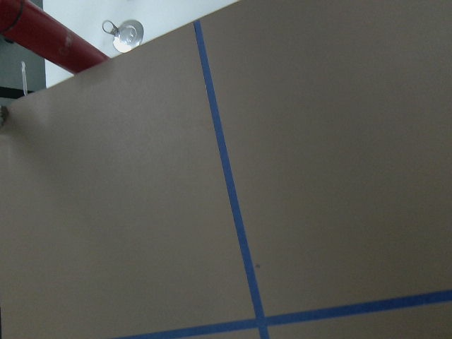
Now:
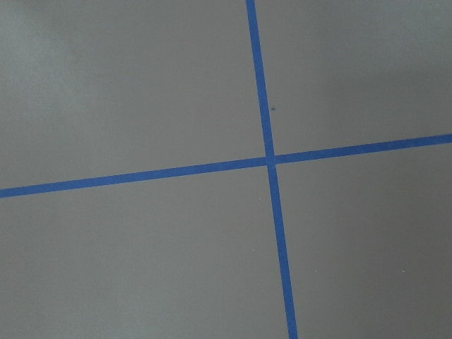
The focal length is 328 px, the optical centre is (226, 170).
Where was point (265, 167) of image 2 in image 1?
[257, 329]
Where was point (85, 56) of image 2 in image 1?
[98, 227]
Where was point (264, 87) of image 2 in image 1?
[246, 244]
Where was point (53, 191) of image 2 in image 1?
out of view
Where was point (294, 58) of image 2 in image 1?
[273, 210]
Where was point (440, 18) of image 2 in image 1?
[431, 147]
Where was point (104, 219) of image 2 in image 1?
out of view
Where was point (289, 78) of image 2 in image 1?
[270, 232]
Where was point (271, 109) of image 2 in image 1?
[255, 267]
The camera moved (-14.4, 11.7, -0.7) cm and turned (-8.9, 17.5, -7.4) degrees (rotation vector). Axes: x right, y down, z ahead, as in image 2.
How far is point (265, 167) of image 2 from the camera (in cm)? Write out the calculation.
Match in image 1: (257, 329)
Lens distortion: small
With the camera's turn undone = (257, 329) rotated by (8.9, -17.5, 7.4) degrees = (140, 269)
Parallax in x = 140 − 265 = -125 px
Pixels from centre = 140 − 226 = -86 px
Depth = (focal length × move right − pixels from centre × move ahead) / parallax = (328 × (-14.4) − (-86) × (-0.7)) / (-125) = (-4723.2 − 60.2) / (-125) = -4783.4 / (-125) = 38.3 cm
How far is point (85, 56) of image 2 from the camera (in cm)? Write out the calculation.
Match in image 1: (98, 227)
Lens distortion: small
With the camera's turn undone = (98, 227) rotated by (8.9, -17.5, 7.4) degrees = (-40, 154)
Parallax in x = -40 − 85 = -125 px
Pixels from centre = -40 − 226 = -266 px
Depth = (focal length × move right − pixels from centre × move ahead) / parallax = (328 × (-14.4) − (-266) × (-0.7)) / (-125) = (-4723.2 − 186.2) / (-125) = -4909.4 / (-125) = 39.3 cm
